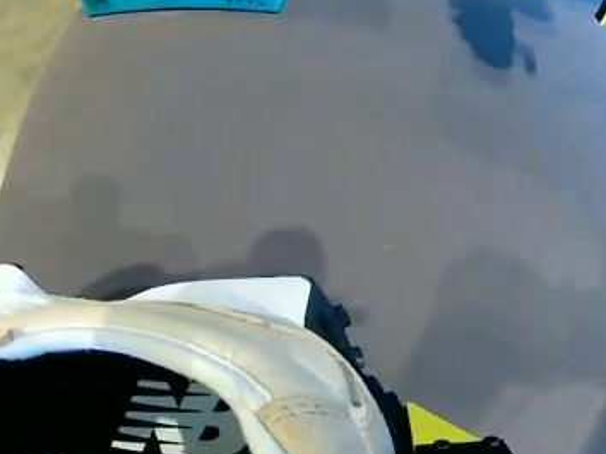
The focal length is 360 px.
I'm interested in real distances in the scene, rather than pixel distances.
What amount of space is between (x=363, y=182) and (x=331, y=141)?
57mm

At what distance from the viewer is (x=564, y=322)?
0.354m

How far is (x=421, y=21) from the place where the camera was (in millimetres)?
425

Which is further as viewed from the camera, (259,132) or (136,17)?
(136,17)

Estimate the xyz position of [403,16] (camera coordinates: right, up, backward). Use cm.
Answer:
(12.0, 29.4, -42.5)

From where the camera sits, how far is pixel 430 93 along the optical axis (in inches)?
15.80

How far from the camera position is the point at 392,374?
0.338 meters

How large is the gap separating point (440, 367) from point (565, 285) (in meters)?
0.203

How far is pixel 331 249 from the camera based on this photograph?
1.183 feet

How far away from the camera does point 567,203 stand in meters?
0.385

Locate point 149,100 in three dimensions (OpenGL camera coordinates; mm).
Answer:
(-187, 151, -386)

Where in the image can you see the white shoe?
(161,364)

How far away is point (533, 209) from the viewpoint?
0.380 metres

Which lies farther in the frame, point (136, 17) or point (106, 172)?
point (136, 17)

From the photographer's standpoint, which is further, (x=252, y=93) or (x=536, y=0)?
(x=536, y=0)

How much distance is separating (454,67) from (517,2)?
0.244m

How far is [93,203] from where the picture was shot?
361 mm

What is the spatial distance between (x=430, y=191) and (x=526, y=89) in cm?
23.5
